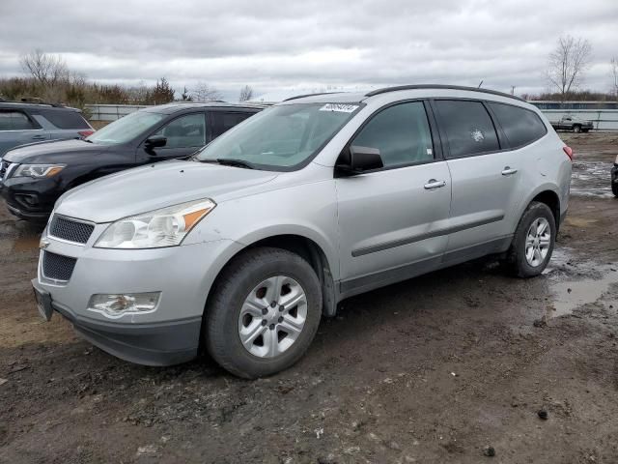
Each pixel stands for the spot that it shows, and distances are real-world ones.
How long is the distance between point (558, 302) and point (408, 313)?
4.56 feet

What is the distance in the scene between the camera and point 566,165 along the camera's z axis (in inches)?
217

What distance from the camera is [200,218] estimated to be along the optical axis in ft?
9.98

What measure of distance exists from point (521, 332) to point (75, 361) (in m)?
3.17

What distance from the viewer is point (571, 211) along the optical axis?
9250mm

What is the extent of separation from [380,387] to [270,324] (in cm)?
75

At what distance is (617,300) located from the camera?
15.7ft

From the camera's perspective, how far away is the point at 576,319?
14.4 feet

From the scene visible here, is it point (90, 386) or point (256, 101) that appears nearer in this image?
point (90, 386)

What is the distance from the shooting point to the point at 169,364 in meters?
3.15

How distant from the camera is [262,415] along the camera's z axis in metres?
2.97

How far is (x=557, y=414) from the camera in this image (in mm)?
2986

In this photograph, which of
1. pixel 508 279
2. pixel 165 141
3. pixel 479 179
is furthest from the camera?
pixel 165 141

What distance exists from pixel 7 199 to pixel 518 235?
5900mm

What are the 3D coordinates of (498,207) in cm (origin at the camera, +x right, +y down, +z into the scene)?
(164, -21, 477)

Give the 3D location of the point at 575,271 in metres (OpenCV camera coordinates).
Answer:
(2.77, 0.41, 5.71)

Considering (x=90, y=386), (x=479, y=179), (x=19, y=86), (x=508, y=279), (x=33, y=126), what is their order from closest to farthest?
(x=90, y=386) → (x=479, y=179) → (x=508, y=279) → (x=33, y=126) → (x=19, y=86)

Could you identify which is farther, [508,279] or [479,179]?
[508,279]

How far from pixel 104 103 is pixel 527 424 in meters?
30.5

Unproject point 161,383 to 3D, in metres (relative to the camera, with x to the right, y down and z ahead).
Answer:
(-0.89, 0.91, 3.32)

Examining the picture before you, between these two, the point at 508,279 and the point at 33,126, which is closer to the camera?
the point at 508,279

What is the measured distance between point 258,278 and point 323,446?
0.99 metres

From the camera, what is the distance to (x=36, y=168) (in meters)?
6.49
